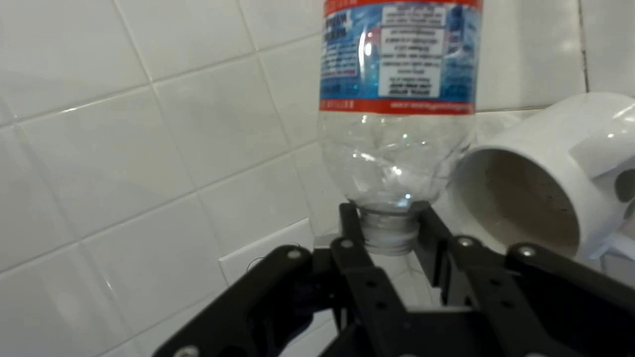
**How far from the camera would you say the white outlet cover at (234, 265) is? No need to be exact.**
The white outlet cover at (234, 265) is at a depth of 39 centimetres.

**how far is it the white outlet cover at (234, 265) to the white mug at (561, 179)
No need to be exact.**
The real-world distance between the white outlet cover at (234, 265) and the white mug at (561, 179) is approximately 31 centimetres.

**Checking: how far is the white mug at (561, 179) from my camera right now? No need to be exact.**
The white mug at (561, 179) is at a depth of 16 centimetres.

